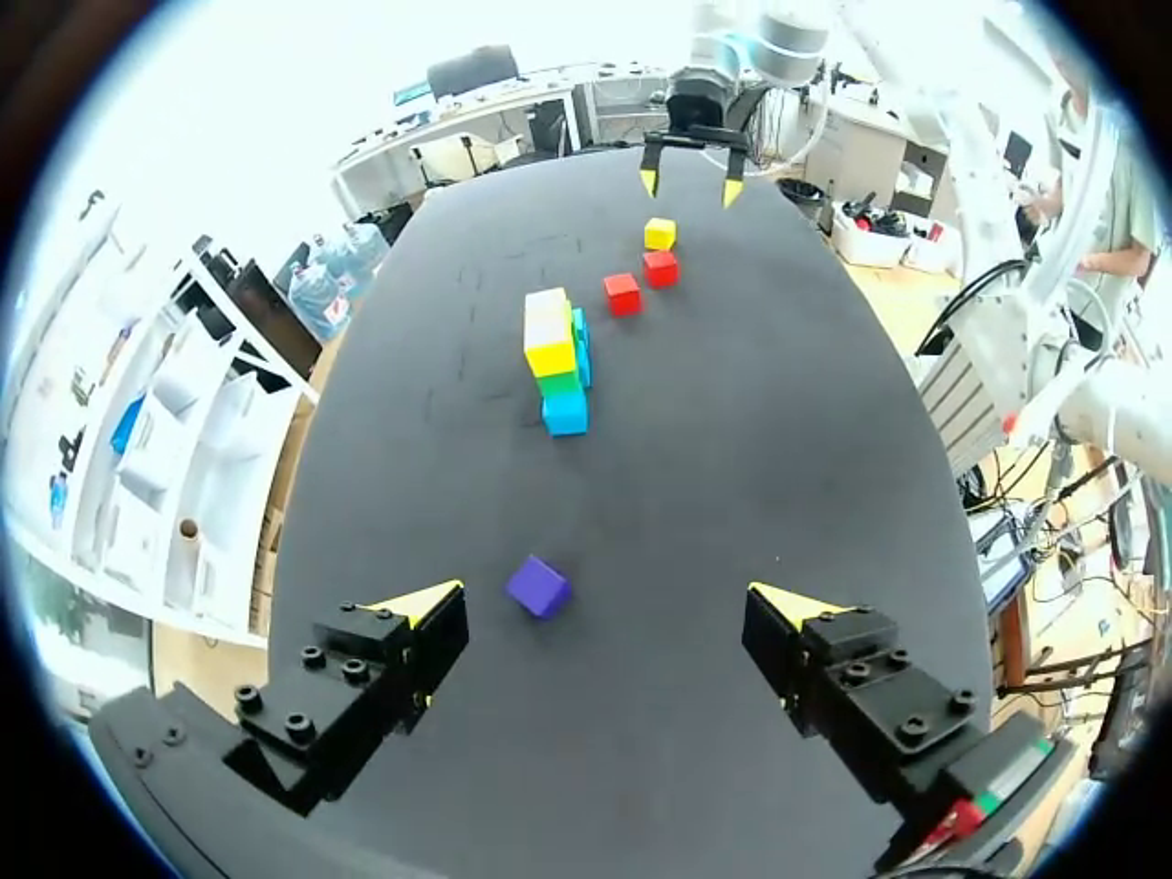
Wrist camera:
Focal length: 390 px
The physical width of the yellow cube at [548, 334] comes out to 3 cm.
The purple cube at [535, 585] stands 3 cm high.
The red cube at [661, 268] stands 3 cm high.
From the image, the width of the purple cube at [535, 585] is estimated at 4 cm.
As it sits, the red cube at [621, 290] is 3 cm tall.
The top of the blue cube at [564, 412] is 3 cm above the tabletop.
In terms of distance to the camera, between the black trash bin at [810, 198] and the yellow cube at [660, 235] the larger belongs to the black trash bin.
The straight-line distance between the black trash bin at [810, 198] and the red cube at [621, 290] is 177 cm.
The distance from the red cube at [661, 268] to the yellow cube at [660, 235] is 8 cm.
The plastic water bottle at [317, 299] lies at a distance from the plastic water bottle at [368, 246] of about 40 cm.
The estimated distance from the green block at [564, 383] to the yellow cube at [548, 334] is 4 cm.
